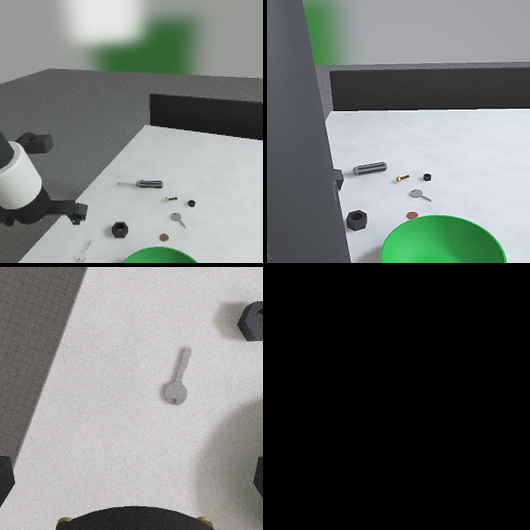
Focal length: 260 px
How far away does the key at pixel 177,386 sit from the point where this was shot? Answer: Approximately 9.5 inches
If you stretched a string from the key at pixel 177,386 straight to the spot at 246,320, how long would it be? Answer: Approximately 3.2 inches
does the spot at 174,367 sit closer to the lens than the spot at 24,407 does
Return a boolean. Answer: True
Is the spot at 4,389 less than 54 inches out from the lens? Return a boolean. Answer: True
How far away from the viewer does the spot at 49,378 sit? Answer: Approximately 9.5 inches
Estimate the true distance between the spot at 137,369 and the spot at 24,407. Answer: Approximately 34.7 inches
